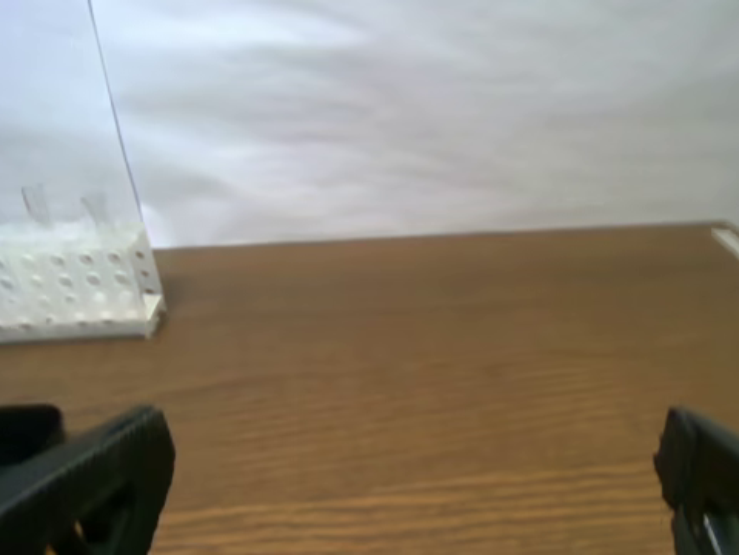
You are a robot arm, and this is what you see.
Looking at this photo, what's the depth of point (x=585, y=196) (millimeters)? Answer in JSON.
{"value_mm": 638}

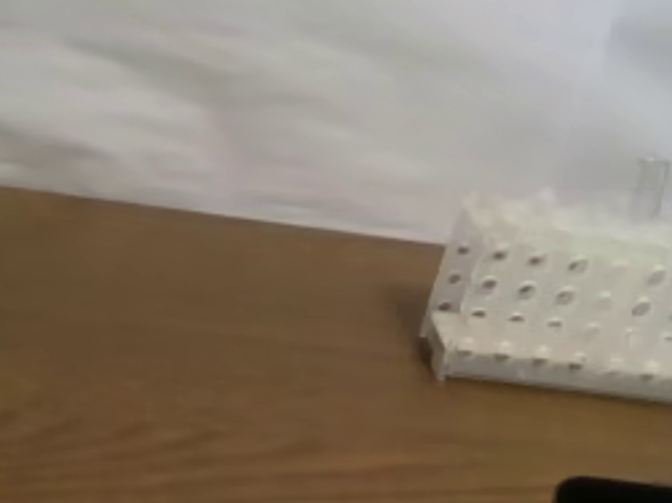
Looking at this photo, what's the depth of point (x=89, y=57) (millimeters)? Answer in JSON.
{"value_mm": 574}

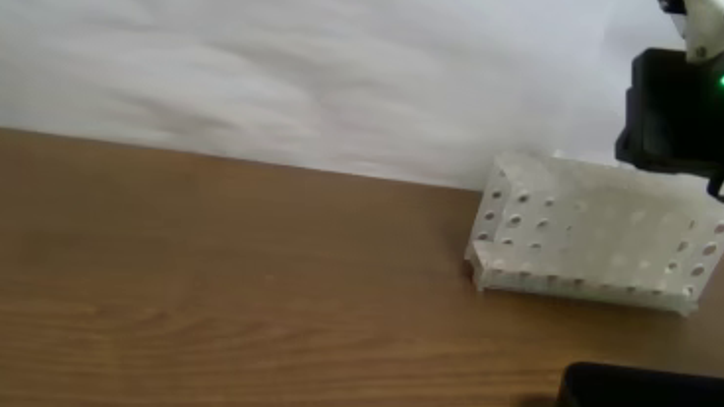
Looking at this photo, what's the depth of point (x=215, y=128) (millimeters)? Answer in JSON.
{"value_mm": 612}

